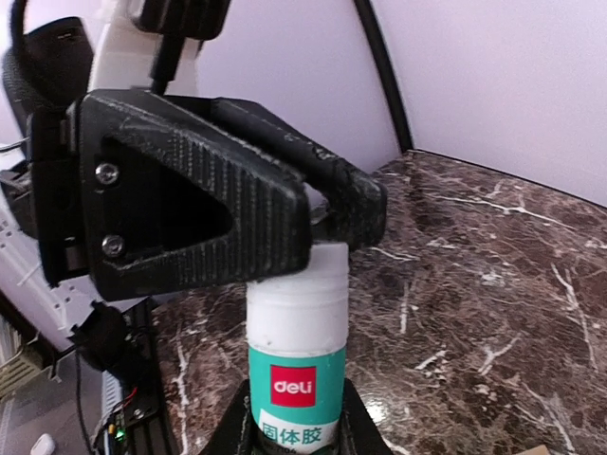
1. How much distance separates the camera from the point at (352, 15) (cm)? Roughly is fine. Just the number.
63
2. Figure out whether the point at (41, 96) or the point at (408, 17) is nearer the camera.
point at (41, 96)
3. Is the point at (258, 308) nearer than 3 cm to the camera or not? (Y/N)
N
